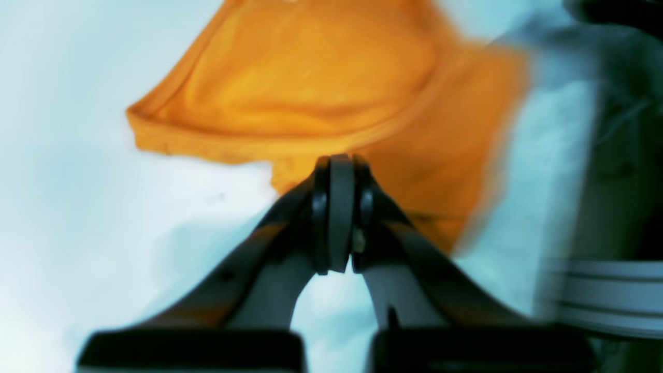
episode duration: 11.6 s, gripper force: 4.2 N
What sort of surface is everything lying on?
It's a plain, pale, whitish surface.
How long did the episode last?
11.6 s
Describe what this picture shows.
A black gripper is over a crumpled orange cloth on a pale surface, with a blurry dark area along the right side.
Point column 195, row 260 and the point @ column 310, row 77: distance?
approx. 0.141 m
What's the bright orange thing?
It's a piece of folded, crumpled fabric, maybe a garment.
